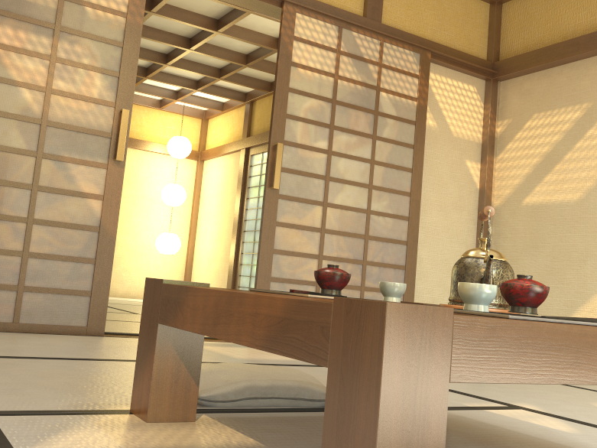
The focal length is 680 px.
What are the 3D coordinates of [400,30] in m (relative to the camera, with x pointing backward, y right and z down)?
(-5.08, 0.76, -1.46)

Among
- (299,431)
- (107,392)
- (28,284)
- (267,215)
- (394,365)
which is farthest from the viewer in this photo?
(267,215)

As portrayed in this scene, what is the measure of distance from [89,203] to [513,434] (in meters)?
2.62

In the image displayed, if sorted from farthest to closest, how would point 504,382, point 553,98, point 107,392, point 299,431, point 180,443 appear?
point 553,98 > point 107,392 > point 299,431 > point 180,443 > point 504,382

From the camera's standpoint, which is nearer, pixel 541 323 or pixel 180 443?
pixel 541 323

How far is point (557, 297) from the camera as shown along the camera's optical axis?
494cm

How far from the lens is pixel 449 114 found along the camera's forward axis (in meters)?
5.41

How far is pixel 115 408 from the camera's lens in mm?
1796

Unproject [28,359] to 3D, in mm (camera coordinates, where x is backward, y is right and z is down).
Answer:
(-2550, -1018, 511)

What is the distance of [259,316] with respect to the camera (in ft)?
4.13

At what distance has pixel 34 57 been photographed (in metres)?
3.63

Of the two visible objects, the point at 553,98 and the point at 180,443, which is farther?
the point at 553,98

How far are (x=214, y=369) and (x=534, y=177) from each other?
3815 mm

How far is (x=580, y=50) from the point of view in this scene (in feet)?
16.1

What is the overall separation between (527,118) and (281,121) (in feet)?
6.97

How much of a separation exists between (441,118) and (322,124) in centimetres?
122

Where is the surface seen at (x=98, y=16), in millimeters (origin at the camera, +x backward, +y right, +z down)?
(-3826, -1148, -1190)

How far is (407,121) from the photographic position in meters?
5.03

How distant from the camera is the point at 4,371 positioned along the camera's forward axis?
7.32ft

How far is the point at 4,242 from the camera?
3527 millimetres

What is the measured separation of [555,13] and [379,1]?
1.39 m

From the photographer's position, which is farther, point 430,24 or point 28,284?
point 430,24

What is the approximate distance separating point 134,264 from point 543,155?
6.60 metres
